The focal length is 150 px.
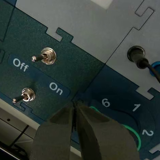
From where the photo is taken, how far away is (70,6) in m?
0.122

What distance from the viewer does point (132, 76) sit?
0.135 meters

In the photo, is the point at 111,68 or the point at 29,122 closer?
the point at 111,68

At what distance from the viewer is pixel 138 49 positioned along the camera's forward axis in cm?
12.2

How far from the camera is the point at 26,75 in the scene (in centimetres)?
15.4

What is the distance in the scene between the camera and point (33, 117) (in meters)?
0.176

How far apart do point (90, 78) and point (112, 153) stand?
0.080 m

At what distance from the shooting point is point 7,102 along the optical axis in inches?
6.88

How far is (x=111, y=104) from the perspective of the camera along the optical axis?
14.9 cm

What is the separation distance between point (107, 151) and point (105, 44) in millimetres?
87

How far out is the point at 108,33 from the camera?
0.410 ft

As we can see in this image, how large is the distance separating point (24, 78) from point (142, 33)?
0.400 ft

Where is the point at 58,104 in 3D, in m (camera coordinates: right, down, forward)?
(-0.024, 0.027, 0.161)

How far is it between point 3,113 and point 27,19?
1.291ft

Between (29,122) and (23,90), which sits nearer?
(23,90)

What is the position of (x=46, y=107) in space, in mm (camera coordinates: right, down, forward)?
(-39, 33, 166)

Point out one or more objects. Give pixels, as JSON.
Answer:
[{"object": "knob", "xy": [133, 134]}]

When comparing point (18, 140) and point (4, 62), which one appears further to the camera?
point (18, 140)
